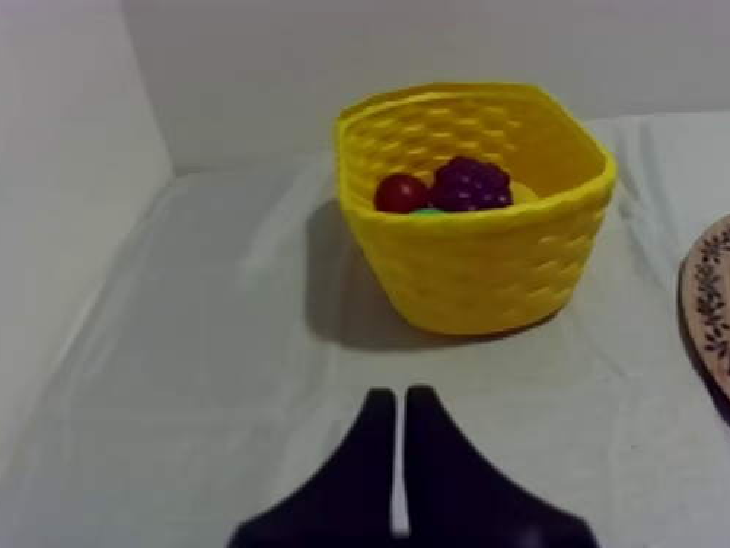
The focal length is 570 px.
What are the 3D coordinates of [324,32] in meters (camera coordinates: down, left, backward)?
(-0.289, 0.051, -0.633)

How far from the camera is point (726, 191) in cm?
47.8

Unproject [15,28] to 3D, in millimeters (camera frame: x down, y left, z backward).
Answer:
(-235, 338, -427)

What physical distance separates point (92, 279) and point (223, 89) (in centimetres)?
29.6

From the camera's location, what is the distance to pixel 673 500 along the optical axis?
0.848ft

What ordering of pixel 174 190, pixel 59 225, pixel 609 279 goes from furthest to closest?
pixel 174 190
pixel 59 225
pixel 609 279

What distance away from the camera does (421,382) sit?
37.6cm

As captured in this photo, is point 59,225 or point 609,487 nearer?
point 609,487

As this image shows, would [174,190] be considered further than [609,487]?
Yes

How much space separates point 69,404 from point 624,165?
1.937ft

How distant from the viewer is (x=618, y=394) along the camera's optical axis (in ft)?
1.079

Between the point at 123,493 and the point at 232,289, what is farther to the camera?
the point at 232,289

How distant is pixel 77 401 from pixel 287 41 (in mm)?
471

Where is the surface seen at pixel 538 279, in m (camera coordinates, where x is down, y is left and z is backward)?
(0.003, -0.117, -0.369)

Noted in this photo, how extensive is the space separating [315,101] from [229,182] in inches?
5.91

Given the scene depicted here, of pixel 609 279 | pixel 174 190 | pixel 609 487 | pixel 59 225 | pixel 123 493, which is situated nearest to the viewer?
pixel 609 487

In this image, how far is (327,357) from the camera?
0.416 m

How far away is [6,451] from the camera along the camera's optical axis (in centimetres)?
38.3

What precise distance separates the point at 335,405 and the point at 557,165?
0.867 feet

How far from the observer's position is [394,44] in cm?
63.5

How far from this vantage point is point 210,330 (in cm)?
47.1

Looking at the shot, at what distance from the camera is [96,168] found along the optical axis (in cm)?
57.5

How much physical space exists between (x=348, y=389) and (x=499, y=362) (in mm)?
105
